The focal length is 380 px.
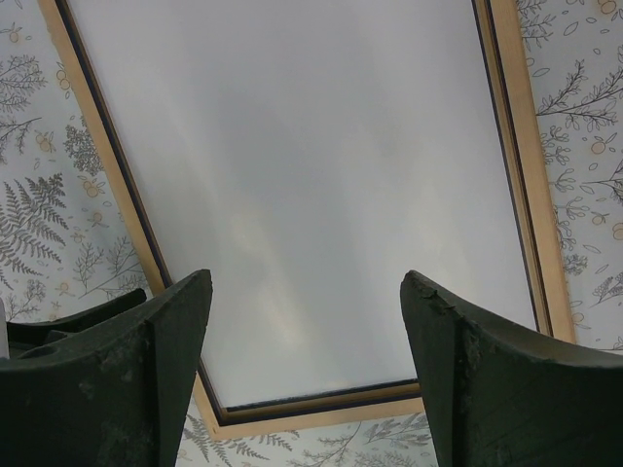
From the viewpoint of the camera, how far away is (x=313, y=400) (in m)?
0.364

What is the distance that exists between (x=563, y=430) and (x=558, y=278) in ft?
0.902

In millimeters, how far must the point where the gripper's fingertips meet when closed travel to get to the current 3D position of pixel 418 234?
190

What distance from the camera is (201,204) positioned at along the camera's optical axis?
1.113 feet

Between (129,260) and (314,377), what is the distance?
21.0 cm

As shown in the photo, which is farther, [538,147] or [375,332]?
[375,332]

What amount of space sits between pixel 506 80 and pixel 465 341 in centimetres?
24.1

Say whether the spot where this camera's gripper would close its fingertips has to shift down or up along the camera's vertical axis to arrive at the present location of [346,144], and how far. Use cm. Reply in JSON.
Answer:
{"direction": "up", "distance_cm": 9.0}

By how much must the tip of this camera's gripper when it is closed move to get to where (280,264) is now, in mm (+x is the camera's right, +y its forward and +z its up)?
(-24, 191, -8)

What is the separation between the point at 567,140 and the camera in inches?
11.06

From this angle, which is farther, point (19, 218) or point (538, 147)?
point (19, 218)

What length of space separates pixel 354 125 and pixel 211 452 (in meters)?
0.363

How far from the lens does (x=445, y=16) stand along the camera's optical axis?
10.82 inches

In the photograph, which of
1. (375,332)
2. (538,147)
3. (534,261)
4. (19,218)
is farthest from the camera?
(19,218)

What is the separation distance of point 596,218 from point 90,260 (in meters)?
0.445

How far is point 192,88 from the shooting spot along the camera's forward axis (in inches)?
12.45

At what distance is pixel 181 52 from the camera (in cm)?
31.1

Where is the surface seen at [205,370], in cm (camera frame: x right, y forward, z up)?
(-10.1, 36.9, -13.1)

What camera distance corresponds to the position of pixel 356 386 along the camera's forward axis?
355mm

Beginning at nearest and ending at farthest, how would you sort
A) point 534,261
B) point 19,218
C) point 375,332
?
point 534,261, point 375,332, point 19,218

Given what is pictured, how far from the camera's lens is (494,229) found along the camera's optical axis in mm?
303

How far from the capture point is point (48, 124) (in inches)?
13.58

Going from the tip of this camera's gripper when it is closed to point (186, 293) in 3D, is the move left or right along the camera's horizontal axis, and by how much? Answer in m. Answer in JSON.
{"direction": "left", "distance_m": 0.037}

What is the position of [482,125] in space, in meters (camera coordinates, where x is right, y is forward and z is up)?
(0.131, 0.288, 0.083)

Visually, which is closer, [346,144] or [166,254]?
[346,144]

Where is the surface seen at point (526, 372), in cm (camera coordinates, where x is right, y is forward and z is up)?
(3.8, 6.6, -2.4)
